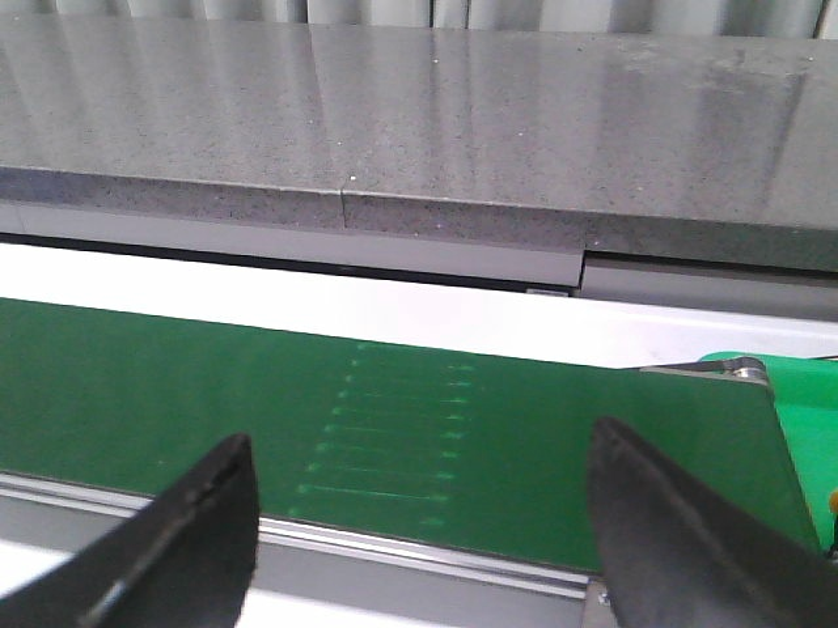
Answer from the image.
<question>how far ahead along the gripper direction is the green tray near (443, 448)
(Unit: inches) Number only.</question>
<answer>8.5</answer>
<question>Can you confirm the green tray near (443, 448) lies to the right of the end effector? Yes or no?</question>
<answer>Yes</answer>
